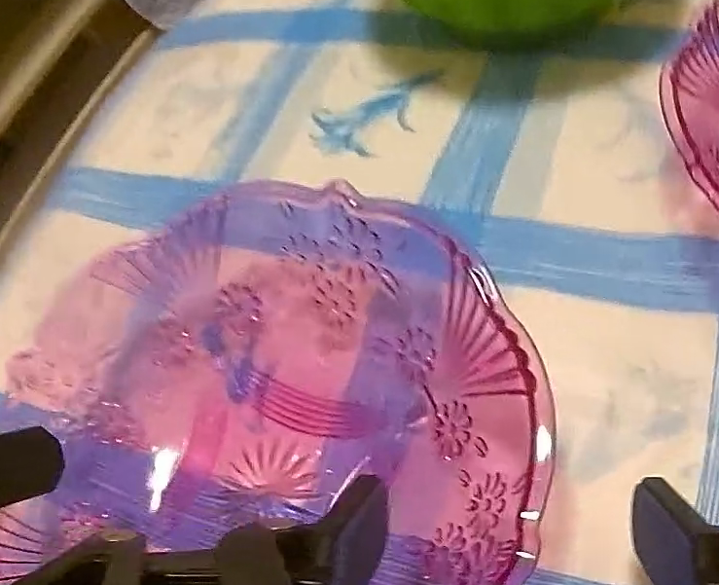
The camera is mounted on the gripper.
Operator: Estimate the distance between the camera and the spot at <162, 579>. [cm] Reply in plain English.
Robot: That's 8.8 cm.
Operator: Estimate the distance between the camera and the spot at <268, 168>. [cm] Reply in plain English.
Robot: That's 30.5 cm.
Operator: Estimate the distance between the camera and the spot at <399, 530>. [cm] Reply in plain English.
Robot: That's 20.1 cm.
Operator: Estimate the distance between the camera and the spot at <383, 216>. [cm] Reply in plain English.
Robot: That's 22.4 cm.
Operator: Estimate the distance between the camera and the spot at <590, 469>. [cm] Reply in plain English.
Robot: That's 19.6 cm.
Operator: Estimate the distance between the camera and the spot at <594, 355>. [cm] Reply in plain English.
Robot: That's 21.5 cm.
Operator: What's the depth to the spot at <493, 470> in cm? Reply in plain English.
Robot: Estimated at 18.1 cm.
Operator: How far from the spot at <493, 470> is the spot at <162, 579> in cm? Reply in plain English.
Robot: approx 11.1 cm
